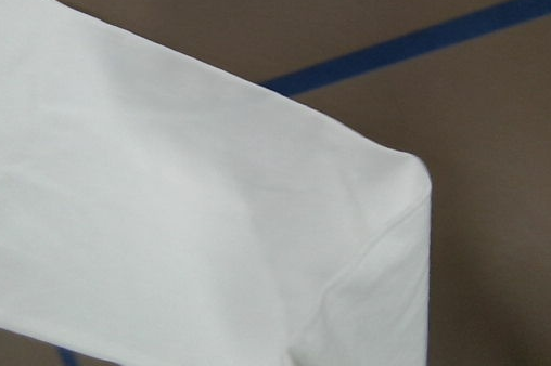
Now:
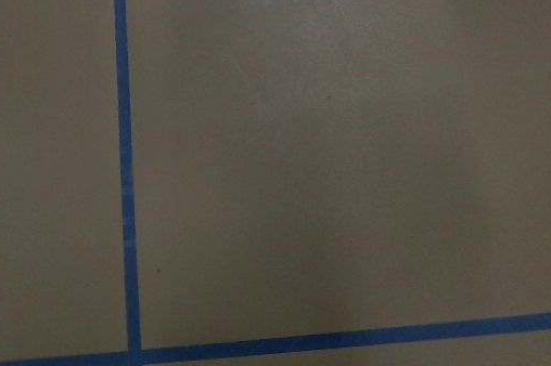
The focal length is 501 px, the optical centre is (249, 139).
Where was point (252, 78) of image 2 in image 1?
out of view
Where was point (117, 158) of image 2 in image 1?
out of view
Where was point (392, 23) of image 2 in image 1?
out of view
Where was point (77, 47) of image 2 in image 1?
out of view
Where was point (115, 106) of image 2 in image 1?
out of view
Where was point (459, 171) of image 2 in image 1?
out of view
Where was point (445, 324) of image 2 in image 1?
[389, 45]
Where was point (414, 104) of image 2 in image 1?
out of view
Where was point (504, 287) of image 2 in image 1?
out of view
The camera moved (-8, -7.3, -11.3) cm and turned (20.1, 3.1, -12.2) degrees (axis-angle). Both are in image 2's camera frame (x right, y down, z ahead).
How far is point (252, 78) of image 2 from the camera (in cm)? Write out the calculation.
Match in image 1: out of view, so can't triangulate
Depth by eye ≈ 37.6 cm
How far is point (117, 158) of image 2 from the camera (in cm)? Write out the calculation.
Match in image 1: out of view, so can't triangulate
Depth by eye ≈ 38.0 cm
